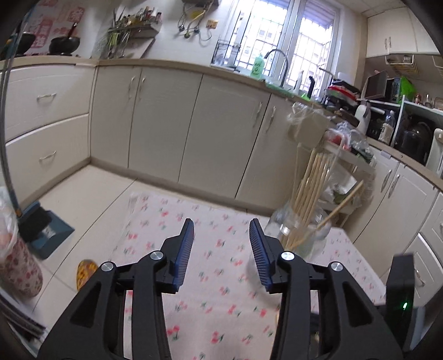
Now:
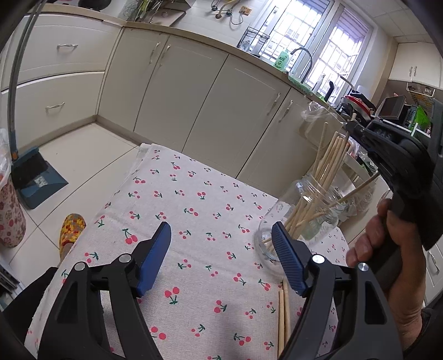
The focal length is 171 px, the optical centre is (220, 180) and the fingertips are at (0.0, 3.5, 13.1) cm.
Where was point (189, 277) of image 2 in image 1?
[186, 316]
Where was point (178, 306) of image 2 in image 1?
[179, 341]
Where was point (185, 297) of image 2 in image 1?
[185, 333]
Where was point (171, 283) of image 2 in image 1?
[171, 323]
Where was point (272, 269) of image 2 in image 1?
[267, 295]
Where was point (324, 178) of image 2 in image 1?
[309, 197]
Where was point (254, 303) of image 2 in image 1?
[251, 330]
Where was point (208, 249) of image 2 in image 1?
[202, 288]
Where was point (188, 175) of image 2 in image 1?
[177, 219]
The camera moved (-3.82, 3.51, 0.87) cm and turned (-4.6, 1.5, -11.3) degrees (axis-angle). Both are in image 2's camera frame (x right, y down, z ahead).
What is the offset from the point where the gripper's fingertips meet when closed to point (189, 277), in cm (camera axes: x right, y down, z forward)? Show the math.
Match in image 1: (186, 316)
Lens distortion: too large to triangulate
Estimated depth ≈ 14.1 cm
Right of the camera ≈ -2.9 cm
Down from the camera ≈ 9.2 cm
From the fingertips = (right, down, depth) - fingertips = (-2.9, 9.2, 14.1) - (0.0, 3.5, 13.1) = (-2.9, 5.7, 1.0) cm
Between the fingers? no
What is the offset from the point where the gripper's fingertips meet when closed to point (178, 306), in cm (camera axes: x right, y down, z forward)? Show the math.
Match in image 1: (179, 341)
Lens distortion: too large to triangulate
Estimated depth ≈ 11.3 cm
Right of the camera ≈ -3.6 cm
Down from the camera ≈ 10.7 cm
From the fingertips = (right, down, depth) - fingertips = (-3.6, 10.7, 11.3) - (0.0, 3.5, 13.1) = (-3.6, 7.2, -1.8) cm
Between the fingers? no
